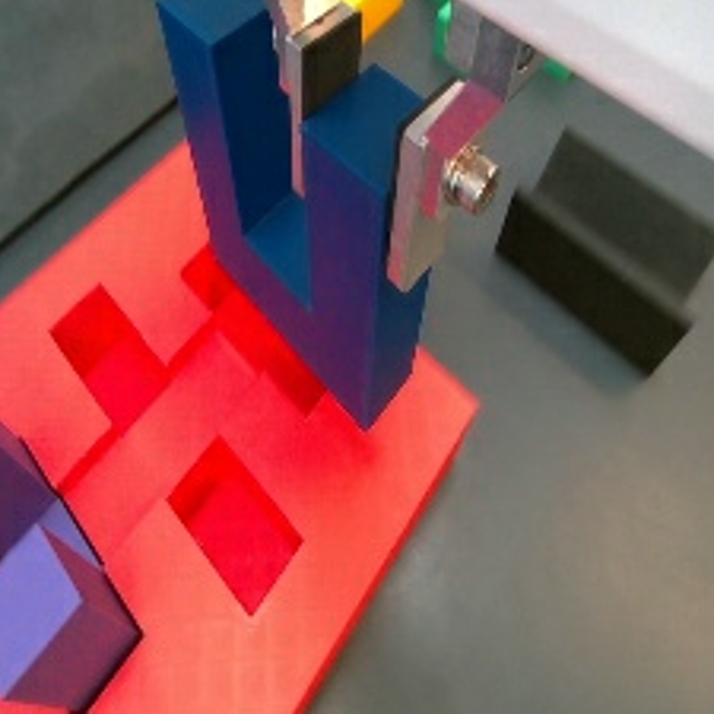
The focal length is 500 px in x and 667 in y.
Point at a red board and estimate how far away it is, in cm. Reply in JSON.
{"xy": [245, 525], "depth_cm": 27.4}
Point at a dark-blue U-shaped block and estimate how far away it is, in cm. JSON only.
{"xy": [312, 264], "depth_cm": 16.7}
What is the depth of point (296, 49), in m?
0.125
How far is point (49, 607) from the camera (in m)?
0.166
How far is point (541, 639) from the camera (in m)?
0.260
